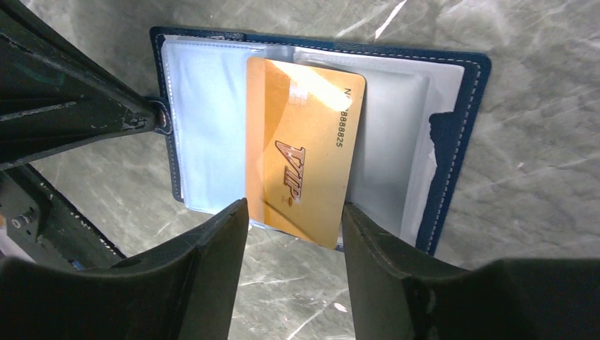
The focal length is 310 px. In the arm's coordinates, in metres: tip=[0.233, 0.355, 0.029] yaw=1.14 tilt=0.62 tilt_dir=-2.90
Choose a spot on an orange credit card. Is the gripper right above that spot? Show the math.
Orange credit card: pixel (305, 98)
Spot straight below the gripper: (297, 202)
Offset right in the image ≈ 0.003 m
Offset up in the image ≈ 0.051 m
Image right, in the arm's axes = (cos(yaw), sin(yaw)) = (cos(1.14), sin(1.14)) = (0.418, 0.909)
Image up, in the arm's axes = (-sin(yaw), cos(yaw)) = (-0.909, 0.418)
Move = offset right * image right + offset up * image up = 0.003 * (0.418, 0.909) + 0.051 * (-0.909, 0.418) = (-0.045, 0.024) m
New position = tip + move = (0.233, 0.355) + (-0.045, 0.024) = (0.188, 0.379) m
Distance to move = sqrt((-0.045)^2 + 0.024^2) = 0.051 m
Lined up (within 0.02 m)? 0.051 >= 0.02, so no
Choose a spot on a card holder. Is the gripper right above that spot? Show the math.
Card holder: pixel (426, 84)
Spot straight below the gripper: (297, 202)
Offset right in the image ≈ 0.052 m
Offset up in the image ≈ 0.058 m
Image right, in the arm's axes = (cos(yaw), sin(yaw)) = (cos(1.14), sin(1.14)) = (0.418, 0.909)
Image up, in the arm's axes = (-sin(yaw), cos(yaw)) = (-0.909, 0.418)
Move = offset right * image right + offset up * image up = 0.052 * (0.418, 0.909) + 0.058 * (-0.909, 0.418) = (-0.031, 0.072) m
New position = tip + move = (0.233, 0.355) + (-0.031, 0.072) = (0.202, 0.427) m
Distance to move = sqrt((-0.031)^2 + 0.072^2) = 0.078 m
Lined up (within 0.02 m)? 0.078 >= 0.02, so no
